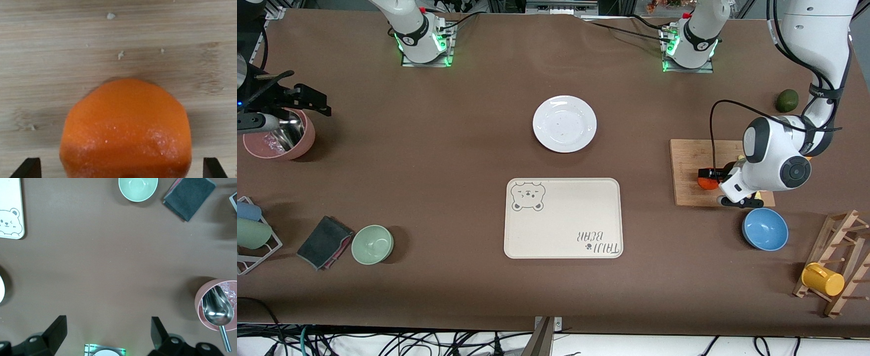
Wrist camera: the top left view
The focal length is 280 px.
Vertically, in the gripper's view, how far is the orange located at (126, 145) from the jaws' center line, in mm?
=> Up by 25 mm.
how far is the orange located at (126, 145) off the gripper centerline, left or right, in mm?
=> Right by 4 mm.
